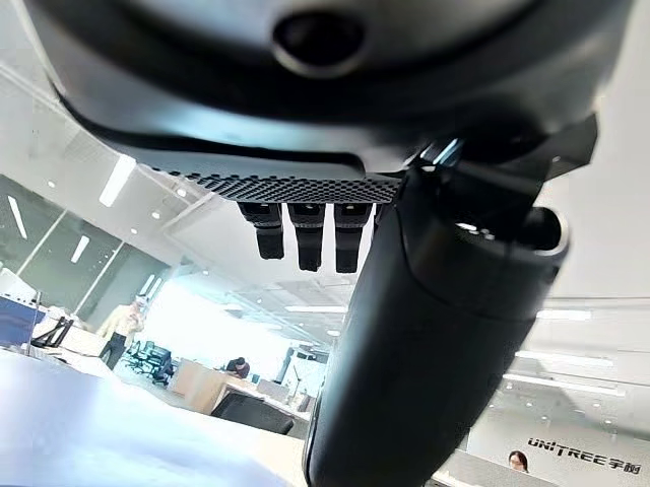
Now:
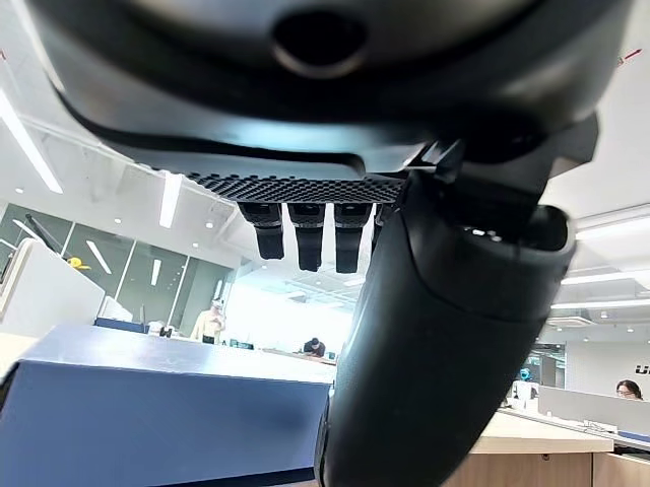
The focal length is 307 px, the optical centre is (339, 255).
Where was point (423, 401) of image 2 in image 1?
on the gripper
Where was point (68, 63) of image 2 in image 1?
on the gripper
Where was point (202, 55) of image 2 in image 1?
on the gripper
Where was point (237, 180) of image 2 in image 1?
on the gripper
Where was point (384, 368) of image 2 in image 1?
on the gripper
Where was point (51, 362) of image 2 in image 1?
out of view
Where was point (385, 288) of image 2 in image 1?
on the gripper
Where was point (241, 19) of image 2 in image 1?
on the gripper
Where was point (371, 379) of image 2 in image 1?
on the gripper
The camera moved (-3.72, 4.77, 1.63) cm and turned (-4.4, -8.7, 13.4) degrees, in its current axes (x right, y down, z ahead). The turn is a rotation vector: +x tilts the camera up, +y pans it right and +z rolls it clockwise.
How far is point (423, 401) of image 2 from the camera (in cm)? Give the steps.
Same point in image 1: it moves with the camera, so can't triangulate
Depth by eye ≈ 6.2 cm
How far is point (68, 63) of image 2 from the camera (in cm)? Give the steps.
Same point in image 1: it moves with the camera, so can't triangulate
Depth by eye ≈ 4.2 cm
